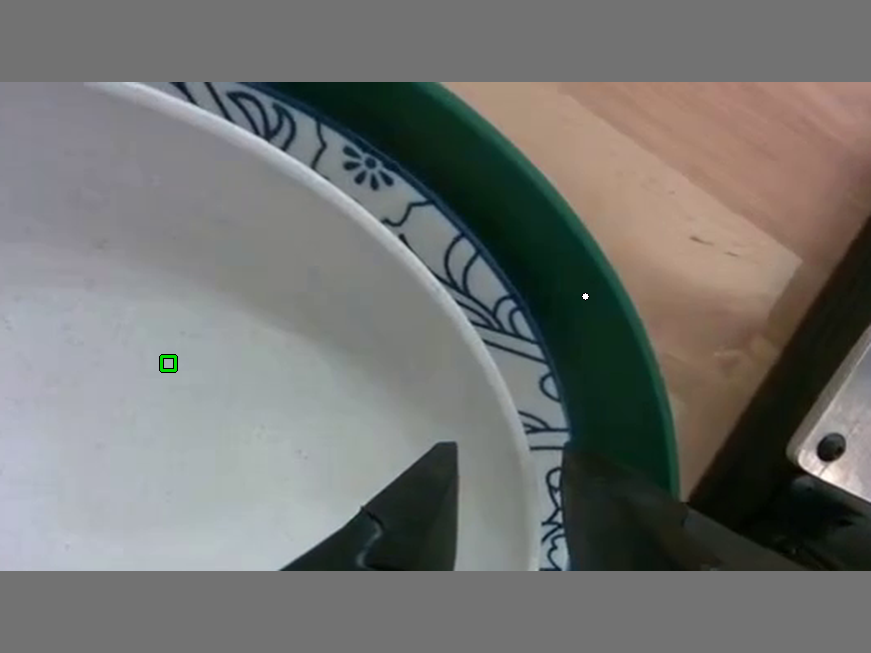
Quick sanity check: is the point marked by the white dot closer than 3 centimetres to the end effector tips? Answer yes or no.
no

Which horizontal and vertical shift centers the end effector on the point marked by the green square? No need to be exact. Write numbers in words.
left by eight centimetres, up by one centimetre

